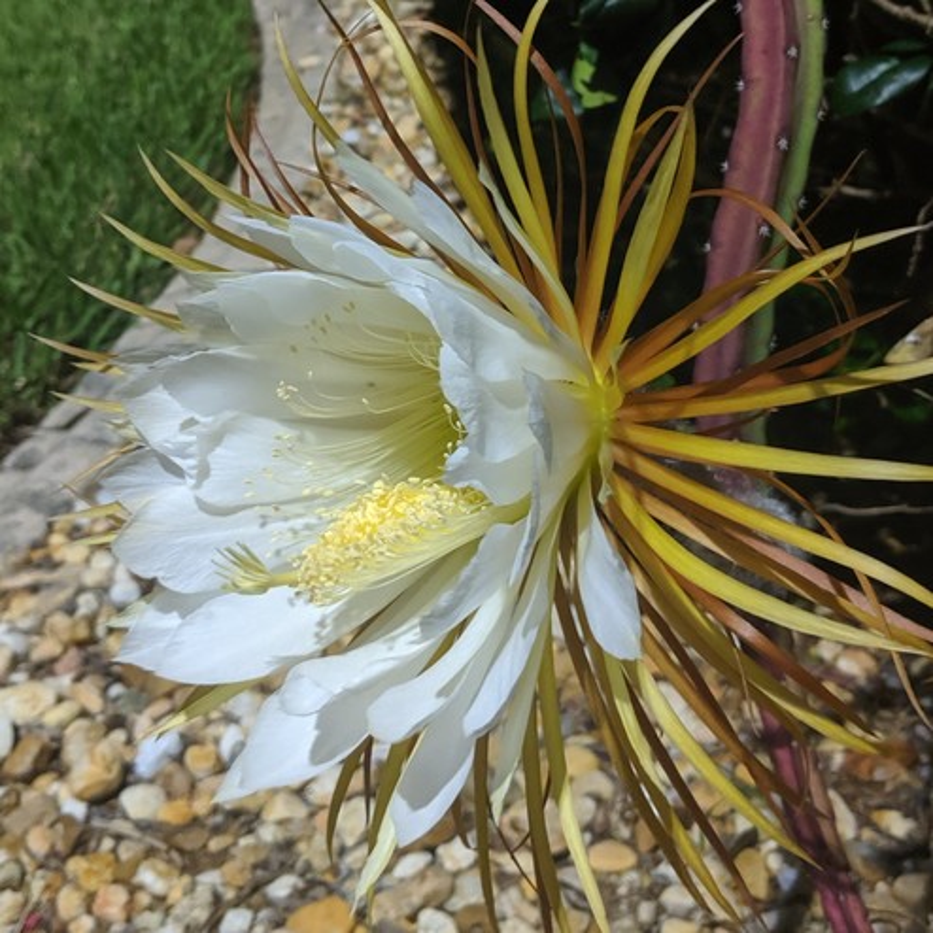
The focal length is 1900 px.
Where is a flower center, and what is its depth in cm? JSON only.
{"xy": [391, 535], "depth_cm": 51.3}
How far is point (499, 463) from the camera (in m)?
0.463
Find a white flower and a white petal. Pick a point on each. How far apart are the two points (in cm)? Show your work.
White flower: at (369, 499), depth ≈ 53.0 cm
White petal: at (223, 635), depth ≈ 49.9 cm
Difference in the image plane ≈ 5.1 cm
Depth difference = 53.0 - 49.9 = 3.1 cm
Distance = sqrt(difference in the image plane^2 + depth difference^2) = sqrt(5.1^2 + 3.1^2) = 6.0 cm
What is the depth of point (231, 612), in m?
0.505
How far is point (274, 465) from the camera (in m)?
0.523
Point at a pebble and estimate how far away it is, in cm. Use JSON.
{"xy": [97, 775], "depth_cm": 79.9}
